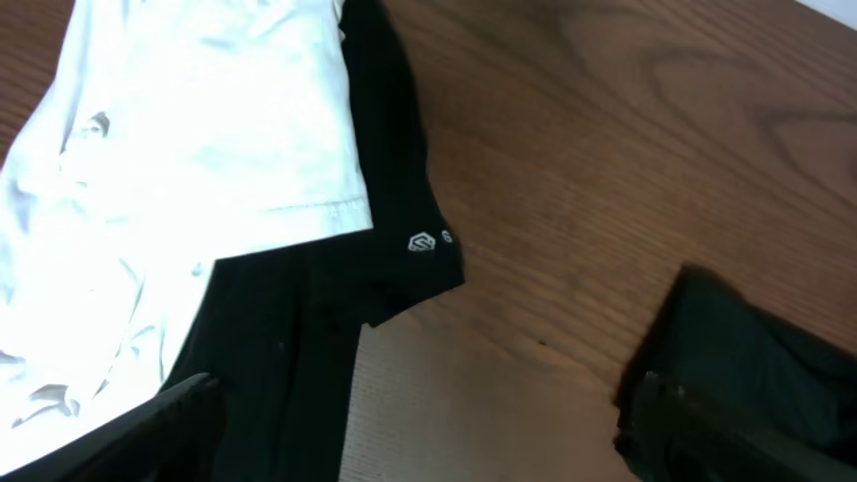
The camera's distance to the black cloth at column 757, row 367 comes out to 0.345 m.
Projected onto the approach axis, the distance from the fingertips to the white cloth at column 182, row 166 comes to 0.190 m.
Measured sideways from the fingers, the position of the black cloth at column 757, row 367 is 0.261 m right.
To line up with the white cloth at column 182, row 166, the gripper must shift left.
